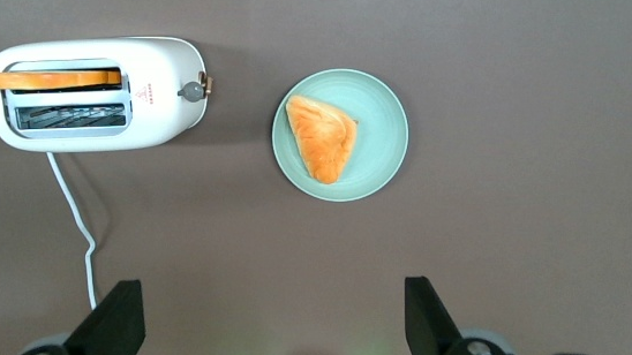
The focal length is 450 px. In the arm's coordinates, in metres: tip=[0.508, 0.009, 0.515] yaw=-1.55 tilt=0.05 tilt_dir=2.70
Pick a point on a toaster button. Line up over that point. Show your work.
Toaster button: pixel (195, 89)
Going straight down, the gripper lands at: (308, 100)
Error right in the image ≈ -0.130 m
Error up in the image ≈ 0.030 m
Image right, in the arm's axes = (cos(yaw), sin(yaw)) = (cos(-1.55), sin(-1.55)) = (0.021, -1.000)
Image up, in the arm's axes = (-sin(yaw), cos(yaw)) = (1.000, 0.021)
Move = error right × image right + error up × image up = -0.130 × (0.021, -1.000) + 0.030 × (1.000, 0.021) = (0.027, 0.131) m
Goal = tip + move = (0.508, 0.009) + (0.027, 0.131) = (0.535, 0.140) m
Length of the move = √(0.027² + 0.131²) = 0.134 m
Lined up before the move (within 0.02 m)? 0.134 ≥ 0.02, so no
